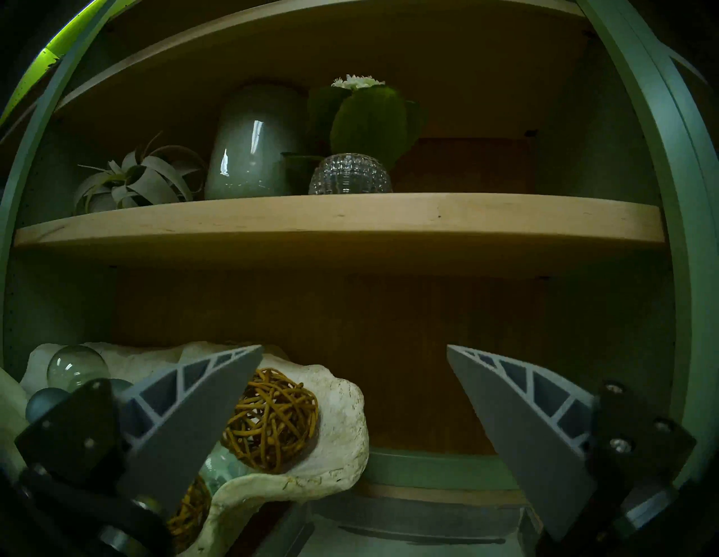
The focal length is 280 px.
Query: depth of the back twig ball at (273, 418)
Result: 196 mm.
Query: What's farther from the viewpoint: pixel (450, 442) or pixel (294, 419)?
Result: Pixel (450, 442).
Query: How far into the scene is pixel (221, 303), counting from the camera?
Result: 510 mm.
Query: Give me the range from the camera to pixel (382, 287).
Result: 464 mm.
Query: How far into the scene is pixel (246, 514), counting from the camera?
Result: 199 mm.
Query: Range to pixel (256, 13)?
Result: 258 mm.
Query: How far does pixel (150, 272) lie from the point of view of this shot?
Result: 549 mm.
